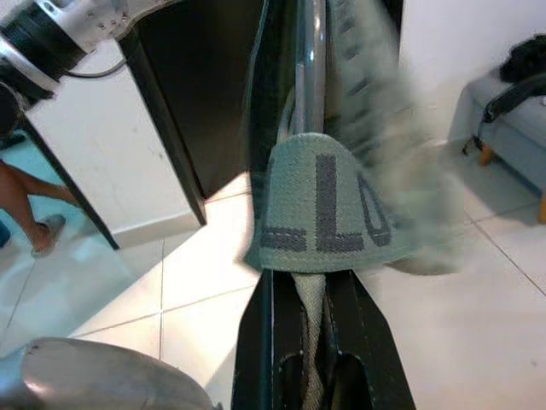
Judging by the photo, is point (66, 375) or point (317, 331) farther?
point (66, 375)

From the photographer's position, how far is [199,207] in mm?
1267

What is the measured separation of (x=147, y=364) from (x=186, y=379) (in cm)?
8.4

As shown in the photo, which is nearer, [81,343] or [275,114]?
[275,114]

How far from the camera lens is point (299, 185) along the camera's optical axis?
0.08 metres

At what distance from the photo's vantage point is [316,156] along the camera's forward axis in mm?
80

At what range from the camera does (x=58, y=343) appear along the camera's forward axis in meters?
0.33

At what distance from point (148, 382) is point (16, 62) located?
0.33m

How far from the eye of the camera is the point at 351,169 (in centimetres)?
8.2

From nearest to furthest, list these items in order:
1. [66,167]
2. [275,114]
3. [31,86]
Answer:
[275,114] → [31,86] → [66,167]

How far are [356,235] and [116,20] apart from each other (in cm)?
29.3

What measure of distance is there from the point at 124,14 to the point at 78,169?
94.6cm

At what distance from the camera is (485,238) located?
1.01m

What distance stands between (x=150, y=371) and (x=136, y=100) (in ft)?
2.63

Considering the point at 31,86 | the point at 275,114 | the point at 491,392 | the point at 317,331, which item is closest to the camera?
the point at 317,331

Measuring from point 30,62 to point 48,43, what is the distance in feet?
0.07

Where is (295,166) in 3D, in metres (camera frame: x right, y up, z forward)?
(0.005, 0.007, 0.081)

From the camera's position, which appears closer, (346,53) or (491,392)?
(346,53)

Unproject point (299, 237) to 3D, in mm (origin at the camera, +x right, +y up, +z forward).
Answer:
(6, -9, 76)

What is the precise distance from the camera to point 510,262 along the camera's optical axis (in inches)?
37.28

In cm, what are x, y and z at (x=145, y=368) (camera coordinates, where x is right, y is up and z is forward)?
(-14.3, -19.2, 38.5)

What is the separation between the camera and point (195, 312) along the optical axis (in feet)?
3.38

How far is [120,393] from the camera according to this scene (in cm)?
34.9
